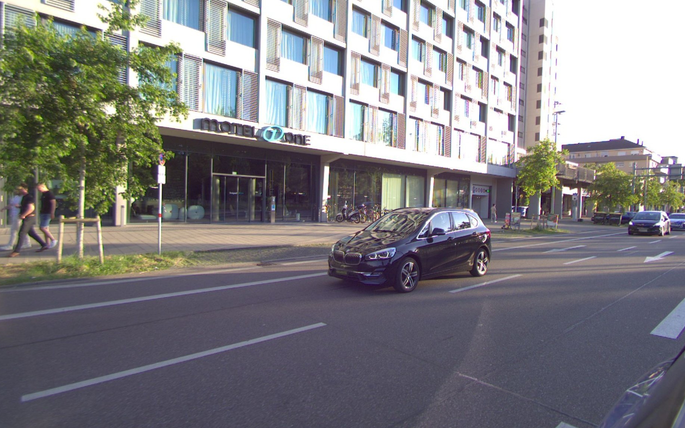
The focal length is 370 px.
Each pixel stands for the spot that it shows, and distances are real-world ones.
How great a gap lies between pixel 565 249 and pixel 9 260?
1718cm

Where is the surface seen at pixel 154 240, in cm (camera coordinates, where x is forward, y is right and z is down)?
(1246, -633, 86)

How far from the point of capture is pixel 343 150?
870 inches

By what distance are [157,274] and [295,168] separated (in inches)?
2150

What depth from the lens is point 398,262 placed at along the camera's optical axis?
665 cm

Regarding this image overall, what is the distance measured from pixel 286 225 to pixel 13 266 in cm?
1220

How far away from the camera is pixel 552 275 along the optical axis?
8450 millimetres

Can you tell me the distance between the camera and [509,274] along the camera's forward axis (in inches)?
341

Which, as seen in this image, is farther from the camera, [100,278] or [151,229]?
[151,229]

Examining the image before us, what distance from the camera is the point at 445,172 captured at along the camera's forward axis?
33205mm

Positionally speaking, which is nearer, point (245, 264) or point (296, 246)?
point (245, 264)

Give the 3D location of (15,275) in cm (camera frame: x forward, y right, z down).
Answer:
(735, -649, 118)

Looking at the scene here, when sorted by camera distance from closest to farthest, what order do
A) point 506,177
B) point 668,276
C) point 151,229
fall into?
point 668,276 → point 151,229 → point 506,177

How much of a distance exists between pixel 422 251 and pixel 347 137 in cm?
1603

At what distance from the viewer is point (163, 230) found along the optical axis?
14.9 metres

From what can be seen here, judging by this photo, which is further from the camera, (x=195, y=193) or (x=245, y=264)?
(x=195, y=193)

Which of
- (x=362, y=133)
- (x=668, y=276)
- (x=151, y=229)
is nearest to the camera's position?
(x=668, y=276)

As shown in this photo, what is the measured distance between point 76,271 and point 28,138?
2828 mm

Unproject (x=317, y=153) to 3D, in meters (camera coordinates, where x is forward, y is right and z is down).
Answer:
(23.71, -1.60, -3.73)

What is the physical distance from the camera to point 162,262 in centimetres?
931

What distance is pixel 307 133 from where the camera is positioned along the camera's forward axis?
20.3 meters

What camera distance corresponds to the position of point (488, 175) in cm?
3819

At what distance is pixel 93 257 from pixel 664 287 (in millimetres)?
12656
